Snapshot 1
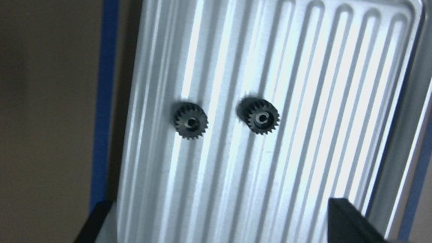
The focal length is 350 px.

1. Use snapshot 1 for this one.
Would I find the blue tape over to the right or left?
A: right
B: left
A
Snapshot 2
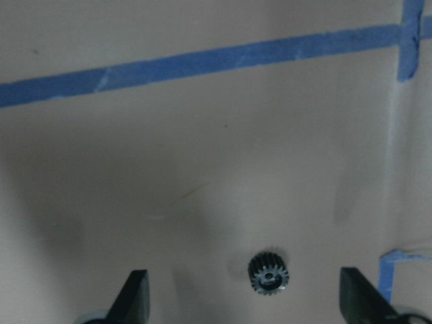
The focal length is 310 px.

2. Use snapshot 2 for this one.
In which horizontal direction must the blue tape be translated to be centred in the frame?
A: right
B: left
B
